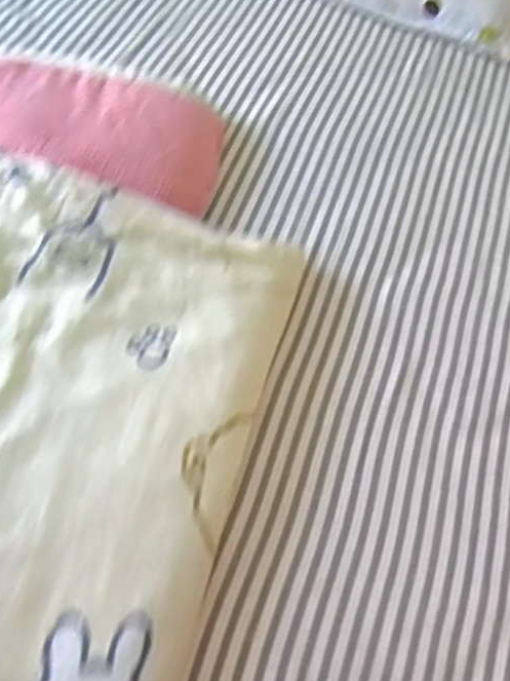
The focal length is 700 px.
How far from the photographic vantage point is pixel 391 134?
3.267 ft

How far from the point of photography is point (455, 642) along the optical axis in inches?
25.11

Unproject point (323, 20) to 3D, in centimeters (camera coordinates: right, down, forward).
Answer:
(11.3, -52.6, 111.7)

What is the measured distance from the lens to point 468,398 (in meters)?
0.766

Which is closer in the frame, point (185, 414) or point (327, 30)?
point (185, 414)

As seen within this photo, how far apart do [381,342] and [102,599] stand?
39.4cm

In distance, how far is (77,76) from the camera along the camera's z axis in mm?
886

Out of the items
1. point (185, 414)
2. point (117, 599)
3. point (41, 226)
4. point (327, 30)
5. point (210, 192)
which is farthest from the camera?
point (327, 30)

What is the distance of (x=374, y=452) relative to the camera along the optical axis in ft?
2.396

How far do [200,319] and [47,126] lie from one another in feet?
1.041

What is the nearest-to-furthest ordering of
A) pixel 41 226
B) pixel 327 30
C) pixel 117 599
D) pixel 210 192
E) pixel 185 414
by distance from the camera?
pixel 117 599
pixel 185 414
pixel 41 226
pixel 210 192
pixel 327 30

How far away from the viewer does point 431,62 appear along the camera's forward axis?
1.048 meters

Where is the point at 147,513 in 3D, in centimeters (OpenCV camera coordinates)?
(-9.3, 14.9, 62.5)

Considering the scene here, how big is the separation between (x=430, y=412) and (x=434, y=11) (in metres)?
0.672

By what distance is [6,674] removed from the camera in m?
0.558

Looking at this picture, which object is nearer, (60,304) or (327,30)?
(60,304)

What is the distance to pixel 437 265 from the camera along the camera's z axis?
0.853 meters

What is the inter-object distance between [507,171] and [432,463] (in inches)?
17.92

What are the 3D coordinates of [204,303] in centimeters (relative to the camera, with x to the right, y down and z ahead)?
(-5.1, -3.9, 72.6)

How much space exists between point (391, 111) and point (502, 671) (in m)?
0.741

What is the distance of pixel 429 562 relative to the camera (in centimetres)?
67.4

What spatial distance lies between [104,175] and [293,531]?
444 mm

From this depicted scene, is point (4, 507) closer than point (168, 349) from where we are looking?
Yes
